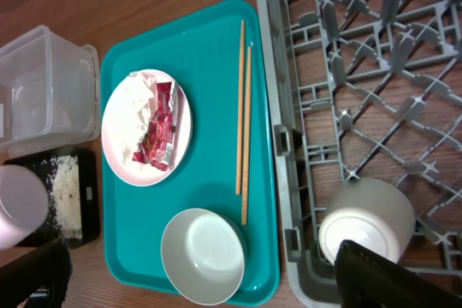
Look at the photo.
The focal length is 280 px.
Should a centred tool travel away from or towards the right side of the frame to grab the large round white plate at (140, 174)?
away from

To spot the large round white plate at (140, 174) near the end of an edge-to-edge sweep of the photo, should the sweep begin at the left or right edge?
right

